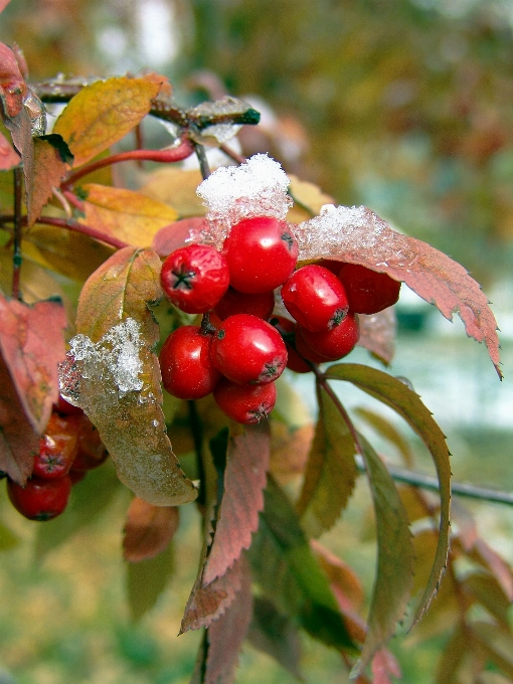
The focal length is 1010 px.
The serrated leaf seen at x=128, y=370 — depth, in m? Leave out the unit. 0.124
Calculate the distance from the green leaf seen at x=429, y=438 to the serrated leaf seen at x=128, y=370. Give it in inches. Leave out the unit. 1.7
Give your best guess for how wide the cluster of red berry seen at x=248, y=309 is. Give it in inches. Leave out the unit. 1.2
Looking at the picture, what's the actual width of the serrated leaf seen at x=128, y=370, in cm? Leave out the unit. 1.2
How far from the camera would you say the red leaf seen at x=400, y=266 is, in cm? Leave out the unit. 12.3
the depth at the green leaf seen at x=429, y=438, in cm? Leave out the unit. 13.7
